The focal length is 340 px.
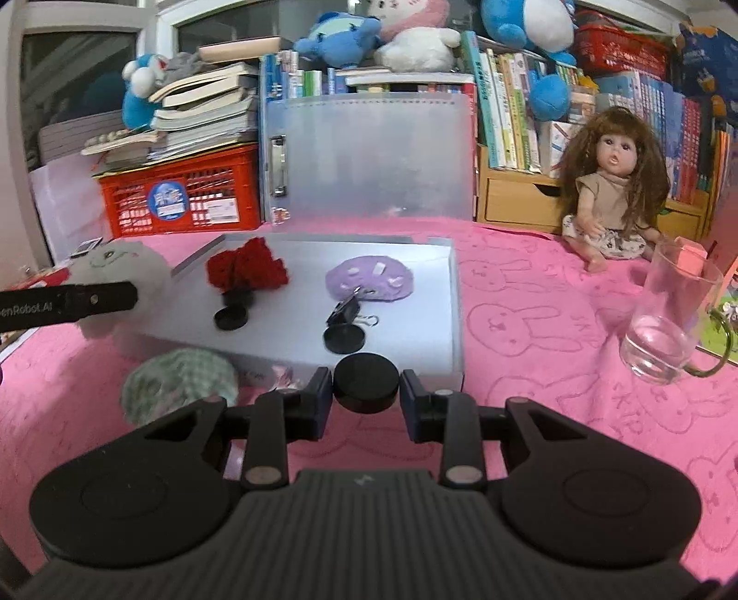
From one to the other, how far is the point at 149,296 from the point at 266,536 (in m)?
0.209

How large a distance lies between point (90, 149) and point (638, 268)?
96.9cm

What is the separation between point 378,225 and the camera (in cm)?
51.0

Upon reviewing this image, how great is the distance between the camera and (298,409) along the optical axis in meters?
0.092

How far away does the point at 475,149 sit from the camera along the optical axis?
476mm

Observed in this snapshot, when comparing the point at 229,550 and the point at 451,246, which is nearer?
the point at 229,550

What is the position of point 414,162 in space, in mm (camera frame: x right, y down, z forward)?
(75, -202, 497)

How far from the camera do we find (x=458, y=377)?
19.4 centimetres

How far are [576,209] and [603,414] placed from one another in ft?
1.233

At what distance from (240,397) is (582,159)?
52.6 centimetres

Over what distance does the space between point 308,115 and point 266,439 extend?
52.0 cm

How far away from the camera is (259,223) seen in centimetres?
57.2

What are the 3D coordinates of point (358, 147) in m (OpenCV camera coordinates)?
(-0.011, -0.227, 0.496)

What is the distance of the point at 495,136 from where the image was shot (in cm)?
52.1

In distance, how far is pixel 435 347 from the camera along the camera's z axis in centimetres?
26.7

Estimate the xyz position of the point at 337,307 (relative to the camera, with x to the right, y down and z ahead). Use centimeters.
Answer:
(-2.6, 1.2, 31.8)

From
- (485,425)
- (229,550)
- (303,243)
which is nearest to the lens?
(229,550)

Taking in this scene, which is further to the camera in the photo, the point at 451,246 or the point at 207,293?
the point at 451,246

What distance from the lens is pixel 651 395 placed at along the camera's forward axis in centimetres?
19.5

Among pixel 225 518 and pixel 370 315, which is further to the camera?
pixel 370 315

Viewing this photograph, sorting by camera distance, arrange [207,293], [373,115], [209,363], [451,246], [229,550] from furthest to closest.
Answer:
[373,115], [451,246], [207,293], [209,363], [229,550]

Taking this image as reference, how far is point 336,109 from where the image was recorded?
0.475 meters

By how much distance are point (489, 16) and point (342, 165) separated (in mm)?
391
